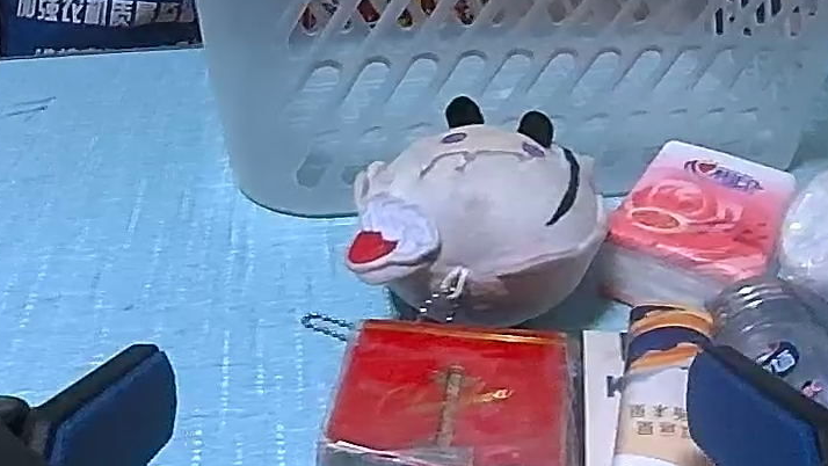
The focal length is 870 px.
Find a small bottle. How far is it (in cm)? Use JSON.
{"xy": [777, 334], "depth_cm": 21.7}
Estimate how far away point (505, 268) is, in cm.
22.8
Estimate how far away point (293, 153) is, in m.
0.303
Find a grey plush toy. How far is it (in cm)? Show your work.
Position in the image: (487, 224)
Opposite edges: (353, 187), (603, 240)
Size in pixels = sqrt((603 - 353)^2 + (240 - 187)^2) = 256 px
Real size: about 7.4 cm
Distance = focal length * real size / size in pixels = 870 * 7.4 / 256 = 25.1 cm
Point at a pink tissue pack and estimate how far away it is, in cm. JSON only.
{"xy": [696, 224], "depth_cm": 27.1}
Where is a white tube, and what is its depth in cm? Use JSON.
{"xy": [661, 427], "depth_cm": 19.5}
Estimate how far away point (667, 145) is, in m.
0.320
